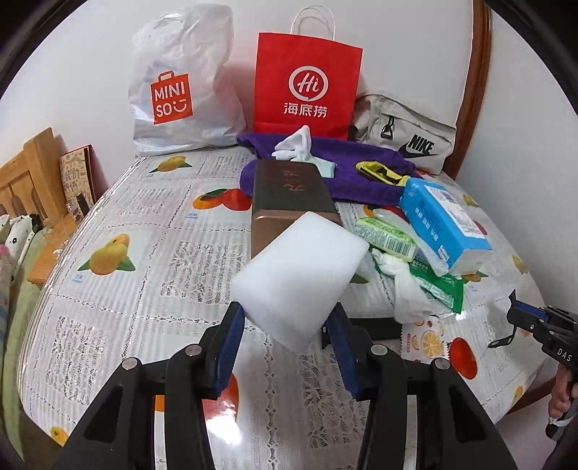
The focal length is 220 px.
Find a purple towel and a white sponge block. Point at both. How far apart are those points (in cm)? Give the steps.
Purple towel: at (350, 185), depth ≈ 30.1 cm
White sponge block: at (289, 287), depth ≈ 10.6 cm
Gap across the image ≈ 14.5 cm
Depth gap = 30.1 − 10.6 = 19.5 cm
Distance = √(gap across the image² + depth gap²) = √(14.5² + 19.5²) = 24.3 cm
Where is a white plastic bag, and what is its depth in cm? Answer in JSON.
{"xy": [185, 105], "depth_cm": 31.8}
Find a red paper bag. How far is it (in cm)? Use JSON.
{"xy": [306, 78], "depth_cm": 37.0}
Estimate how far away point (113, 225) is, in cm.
23.7
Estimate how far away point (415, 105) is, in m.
0.512
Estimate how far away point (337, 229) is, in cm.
14.2
